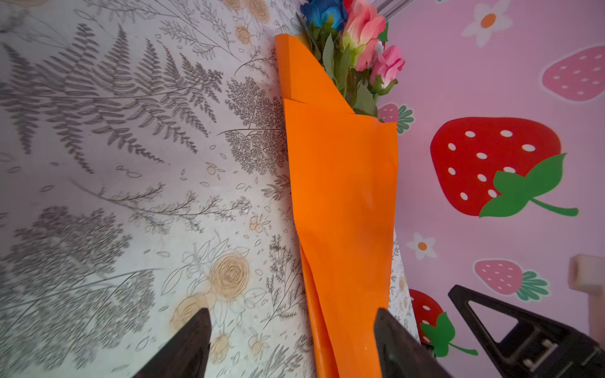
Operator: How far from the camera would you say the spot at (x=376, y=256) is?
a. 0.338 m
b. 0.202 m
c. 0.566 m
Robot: a
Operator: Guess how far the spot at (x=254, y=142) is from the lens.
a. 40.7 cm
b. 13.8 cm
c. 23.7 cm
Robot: c
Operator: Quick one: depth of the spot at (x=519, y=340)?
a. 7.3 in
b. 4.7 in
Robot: a
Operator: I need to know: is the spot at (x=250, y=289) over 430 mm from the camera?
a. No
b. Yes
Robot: a
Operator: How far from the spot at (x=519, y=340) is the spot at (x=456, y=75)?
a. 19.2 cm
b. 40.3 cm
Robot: b
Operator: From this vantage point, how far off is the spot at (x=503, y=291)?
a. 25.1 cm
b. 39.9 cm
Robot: b
